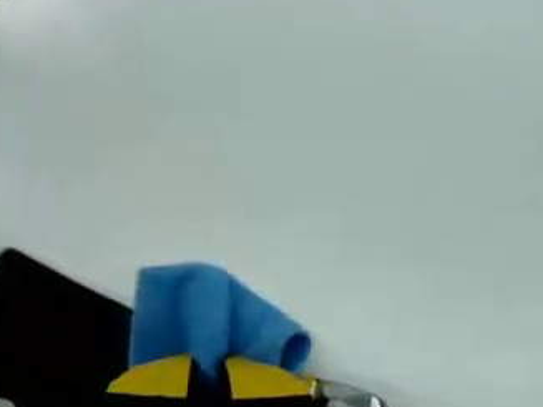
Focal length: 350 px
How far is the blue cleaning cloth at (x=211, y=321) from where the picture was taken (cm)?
11.4 cm
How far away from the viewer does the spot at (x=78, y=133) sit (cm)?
20.7 cm
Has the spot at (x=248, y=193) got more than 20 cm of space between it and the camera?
No
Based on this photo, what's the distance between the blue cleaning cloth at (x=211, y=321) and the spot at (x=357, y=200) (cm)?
8.4 cm
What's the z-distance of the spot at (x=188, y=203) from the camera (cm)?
16.9 cm
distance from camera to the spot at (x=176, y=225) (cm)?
16.4 cm
